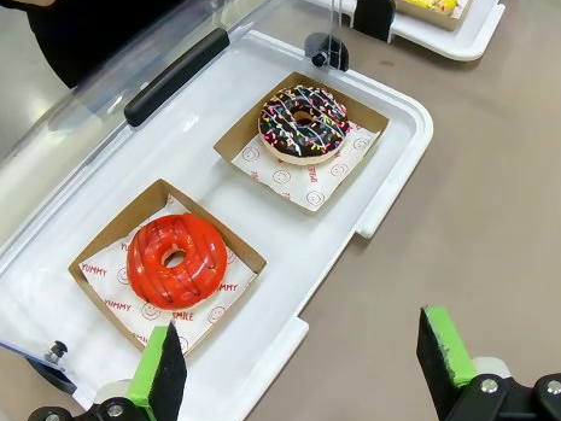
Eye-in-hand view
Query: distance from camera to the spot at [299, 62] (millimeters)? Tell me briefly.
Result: The spot at [299, 62] is at a depth of 514 millimeters.
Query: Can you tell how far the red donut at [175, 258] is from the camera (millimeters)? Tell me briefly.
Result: The depth of the red donut at [175, 258] is 389 millimeters.
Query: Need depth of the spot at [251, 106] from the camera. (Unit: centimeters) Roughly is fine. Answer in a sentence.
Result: Looking through the camera, the spot at [251, 106] is about 50 centimeters away.
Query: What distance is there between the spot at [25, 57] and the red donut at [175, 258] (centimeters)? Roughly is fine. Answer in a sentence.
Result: Measured point to point, the spot at [25, 57] and the red donut at [175, 258] are 213 centimeters apart.
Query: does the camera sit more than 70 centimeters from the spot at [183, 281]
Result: No.
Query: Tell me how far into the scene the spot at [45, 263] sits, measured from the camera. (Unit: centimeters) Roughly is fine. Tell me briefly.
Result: The spot at [45, 263] is at a depth of 41 centimeters.
